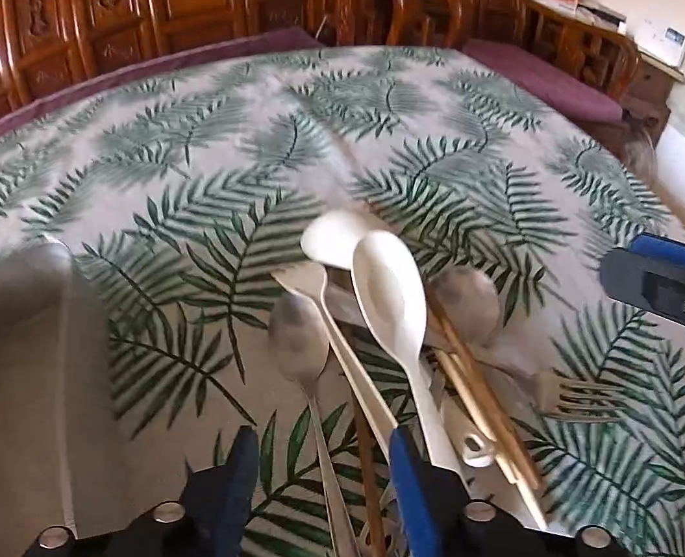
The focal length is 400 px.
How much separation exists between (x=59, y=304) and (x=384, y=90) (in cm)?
40.5

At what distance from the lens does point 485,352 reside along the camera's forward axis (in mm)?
197

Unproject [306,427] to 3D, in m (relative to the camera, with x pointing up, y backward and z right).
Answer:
(-0.067, -0.170, -0.016)

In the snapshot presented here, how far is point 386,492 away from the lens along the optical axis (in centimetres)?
15.0

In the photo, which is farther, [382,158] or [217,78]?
[217,78]

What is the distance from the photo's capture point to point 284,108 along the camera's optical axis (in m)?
0.39

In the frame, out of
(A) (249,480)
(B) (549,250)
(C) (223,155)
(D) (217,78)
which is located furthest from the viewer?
(D) (217,78)

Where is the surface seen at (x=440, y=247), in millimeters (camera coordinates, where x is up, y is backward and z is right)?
(21, -255, 64)

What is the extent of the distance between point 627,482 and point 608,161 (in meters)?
0.39

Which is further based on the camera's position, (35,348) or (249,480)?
(35,348)

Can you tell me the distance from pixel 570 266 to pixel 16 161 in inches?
22.61

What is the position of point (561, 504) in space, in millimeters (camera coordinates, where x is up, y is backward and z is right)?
(-102, -146, 106)

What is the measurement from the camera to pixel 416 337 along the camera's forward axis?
185mm

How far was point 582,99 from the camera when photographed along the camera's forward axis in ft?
2.82

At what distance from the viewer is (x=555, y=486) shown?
152 millimetres

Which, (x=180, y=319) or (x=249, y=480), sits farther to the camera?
(x=180, y=319)

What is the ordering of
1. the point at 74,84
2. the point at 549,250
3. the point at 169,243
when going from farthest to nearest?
the point at 74,84, the point at 549,250, the point at 169,243

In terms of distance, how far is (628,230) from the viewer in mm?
300

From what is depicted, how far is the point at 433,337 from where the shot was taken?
193mm

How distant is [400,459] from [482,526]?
0.123 ft

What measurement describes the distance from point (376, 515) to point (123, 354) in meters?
0.15

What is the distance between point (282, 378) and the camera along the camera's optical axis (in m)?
0.19

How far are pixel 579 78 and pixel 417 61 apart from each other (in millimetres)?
937
